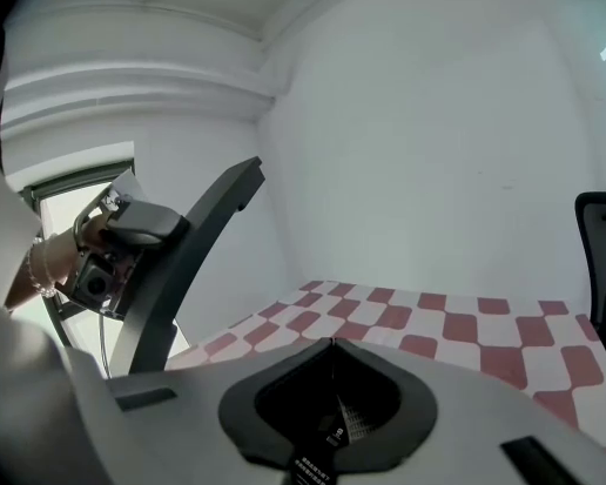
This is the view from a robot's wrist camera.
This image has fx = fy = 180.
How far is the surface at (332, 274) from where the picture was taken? Approximately 133.9 cm.
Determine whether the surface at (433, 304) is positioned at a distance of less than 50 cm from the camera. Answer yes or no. Yes.
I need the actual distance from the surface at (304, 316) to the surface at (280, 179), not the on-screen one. Approximately 127.3 cm.
